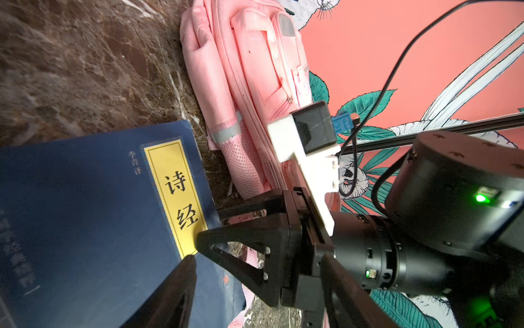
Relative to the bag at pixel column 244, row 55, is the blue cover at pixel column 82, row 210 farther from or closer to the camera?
closer
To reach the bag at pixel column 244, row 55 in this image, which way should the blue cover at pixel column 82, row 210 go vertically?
up
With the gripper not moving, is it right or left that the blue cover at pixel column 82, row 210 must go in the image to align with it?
right
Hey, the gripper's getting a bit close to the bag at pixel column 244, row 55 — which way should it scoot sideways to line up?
left
